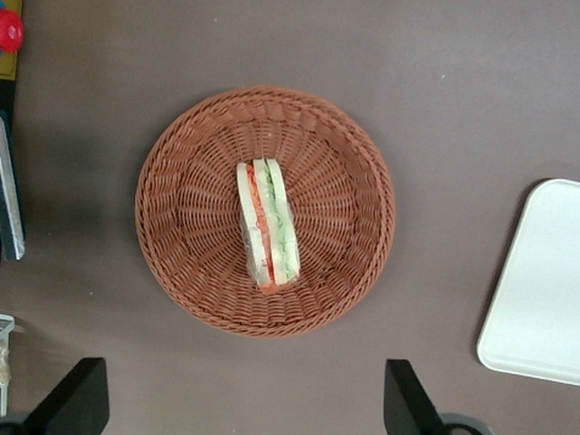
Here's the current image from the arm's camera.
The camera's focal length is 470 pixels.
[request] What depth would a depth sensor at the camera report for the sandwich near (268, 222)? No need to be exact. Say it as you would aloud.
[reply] fifty centimetres
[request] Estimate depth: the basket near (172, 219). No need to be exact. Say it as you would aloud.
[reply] fifty-seven centimetres
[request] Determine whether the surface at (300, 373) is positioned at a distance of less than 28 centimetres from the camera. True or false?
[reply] false
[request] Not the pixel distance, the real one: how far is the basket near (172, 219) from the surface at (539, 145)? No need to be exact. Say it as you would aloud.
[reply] forty-five centimetres
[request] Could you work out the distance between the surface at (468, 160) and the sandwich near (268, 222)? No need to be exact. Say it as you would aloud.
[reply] twenty-six centimetres
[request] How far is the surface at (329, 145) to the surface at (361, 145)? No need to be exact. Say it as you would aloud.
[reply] five centimetres
